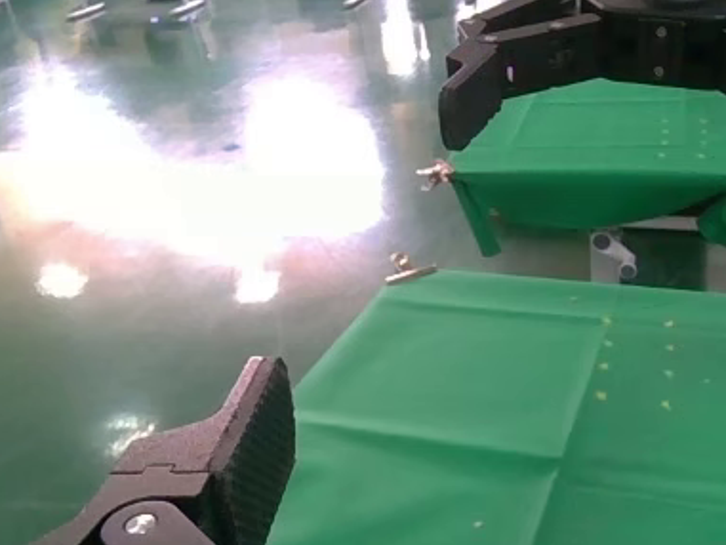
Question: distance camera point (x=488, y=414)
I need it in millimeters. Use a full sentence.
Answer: From the viewpoint of this photo, point (x=488, y=414) is 867 mm away.

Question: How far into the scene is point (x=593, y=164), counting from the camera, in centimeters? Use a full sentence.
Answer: Relative to the camera, point (x=593, y=164) sits at a depth of 146.0 cm.

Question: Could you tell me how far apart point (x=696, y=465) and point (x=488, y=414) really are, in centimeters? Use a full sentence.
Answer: Measured in 3D, the distance from point (x=696, y=465) to point (x=488, y=414) is 22.1 cm.

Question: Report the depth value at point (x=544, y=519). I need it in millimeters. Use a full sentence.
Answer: Point (x=544, y=519) is at a depth of 724 mm.

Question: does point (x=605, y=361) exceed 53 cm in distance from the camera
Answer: yes

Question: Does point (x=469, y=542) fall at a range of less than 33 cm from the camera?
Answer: no

